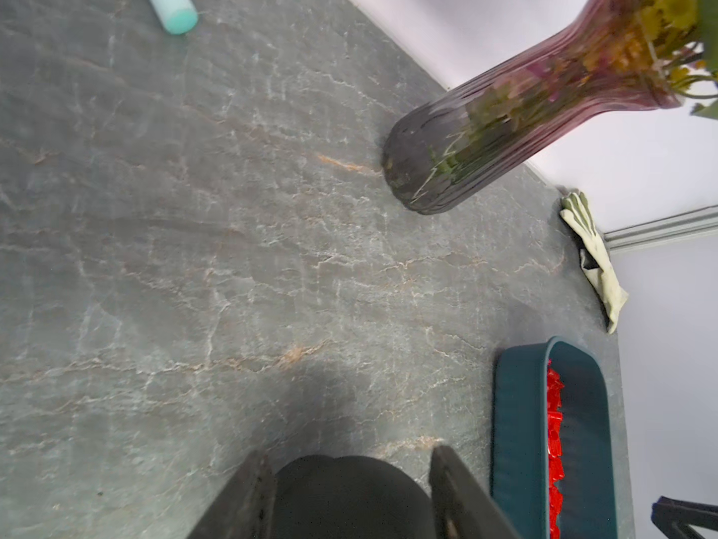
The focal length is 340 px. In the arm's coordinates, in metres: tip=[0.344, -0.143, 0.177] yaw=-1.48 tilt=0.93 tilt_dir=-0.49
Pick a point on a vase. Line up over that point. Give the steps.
Vase: at (590, 71)
Spot straight below the gripper: (198, 416)
Error right in the picture ≈ 0.176 m
Error up in the picture ≈ 0.203 m
Picture right, in the arm's axes = (cos(yaw), sin(yaw)) = (cos(-1.48), sin(-1.48)) = (0.091, -0.996)
Picture up, in the arm's axes = (-sin(yaw), cos(yaw)) = (0.996, 0.091)
Move = error right × picture right + error up × picture up = 0.176 × (0.091, -0.996) + 0.203 × (0.996, 0.091) = (0.218, -0.157) m
Target = tip + move = (0.344, -0.143) + (0.218, -0.157) = (0.562, -0.300) m
Distance to move = √(0.218² + (-0.157)²) = 0.269 m
Lined up before moving (within 0.02 m)? 0.269 ≥ 0.02, so no
